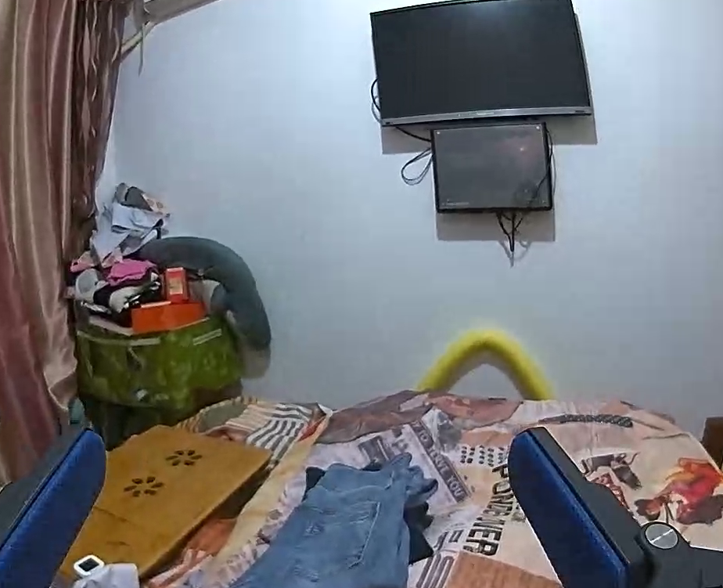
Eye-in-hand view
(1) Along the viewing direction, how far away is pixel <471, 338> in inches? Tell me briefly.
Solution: Somewhere near 66.6 inches.
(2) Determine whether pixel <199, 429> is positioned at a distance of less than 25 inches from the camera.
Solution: Nope
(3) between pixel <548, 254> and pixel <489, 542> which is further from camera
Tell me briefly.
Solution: Probably pixel <548, 254>.
